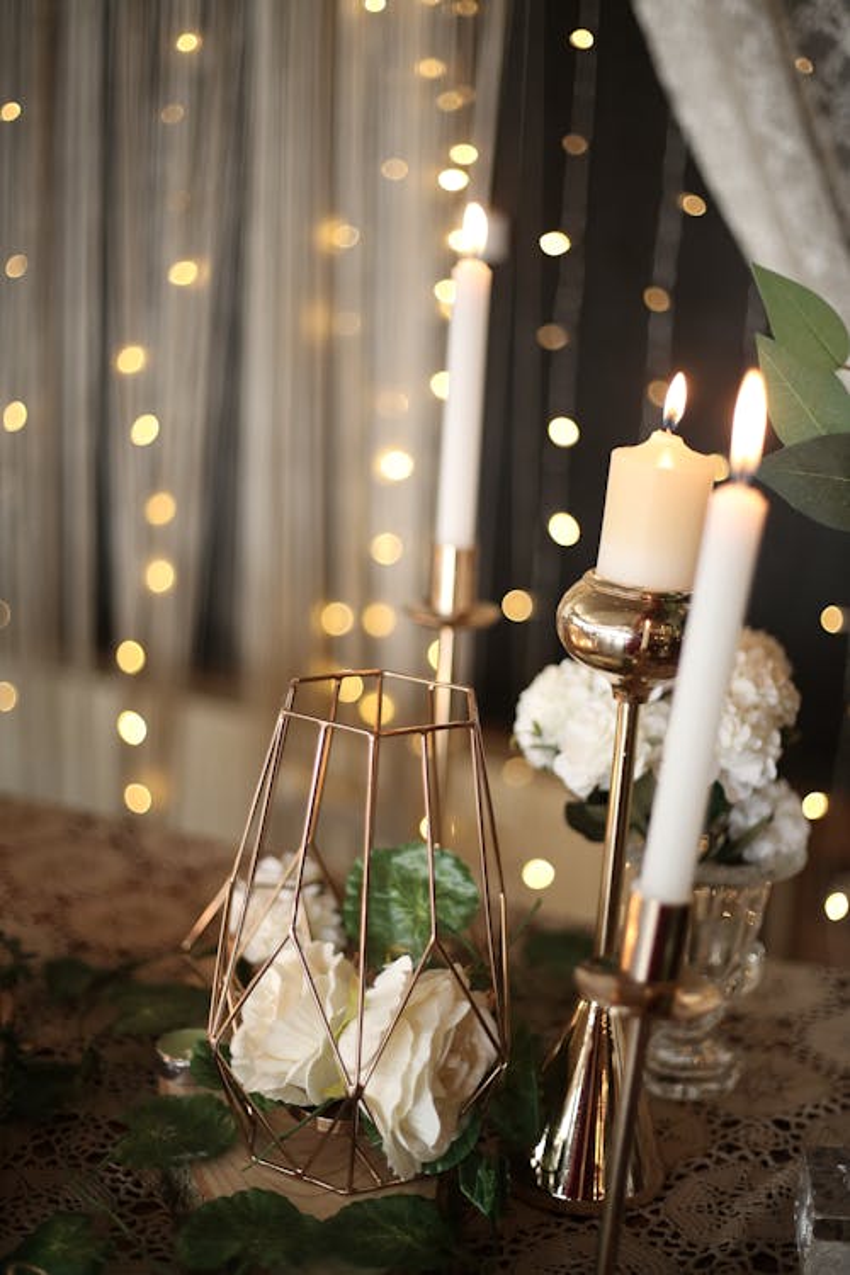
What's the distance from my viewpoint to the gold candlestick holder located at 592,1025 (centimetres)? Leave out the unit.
87.1
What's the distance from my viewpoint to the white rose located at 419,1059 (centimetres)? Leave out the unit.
79.1
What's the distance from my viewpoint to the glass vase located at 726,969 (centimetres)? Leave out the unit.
95.8
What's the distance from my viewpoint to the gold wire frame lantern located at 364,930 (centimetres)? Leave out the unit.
78.7
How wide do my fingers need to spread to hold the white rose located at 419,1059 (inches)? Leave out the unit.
2.4
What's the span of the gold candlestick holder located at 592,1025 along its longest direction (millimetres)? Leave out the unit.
266
